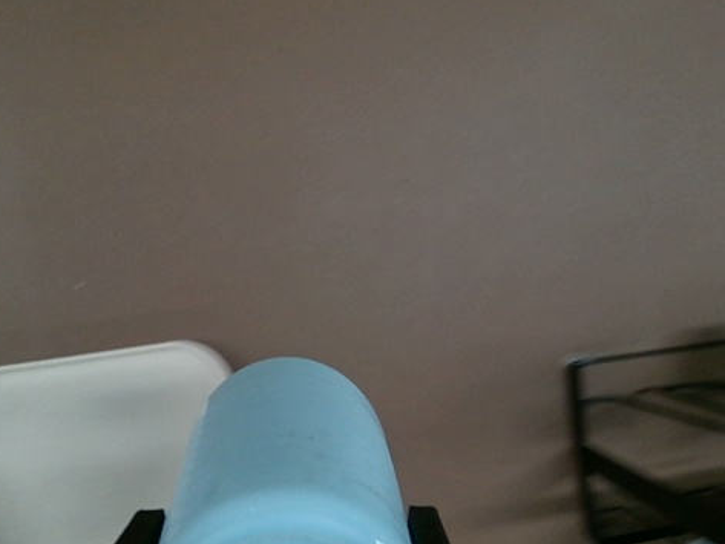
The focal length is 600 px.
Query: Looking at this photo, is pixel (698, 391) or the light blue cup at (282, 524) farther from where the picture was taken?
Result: pixel (698, 391)
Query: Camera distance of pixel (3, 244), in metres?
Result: 0.36
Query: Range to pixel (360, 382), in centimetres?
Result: 39
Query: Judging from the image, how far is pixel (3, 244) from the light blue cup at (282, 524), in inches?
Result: 13
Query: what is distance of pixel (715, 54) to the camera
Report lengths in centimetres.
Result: 43
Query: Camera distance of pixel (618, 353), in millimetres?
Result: 416
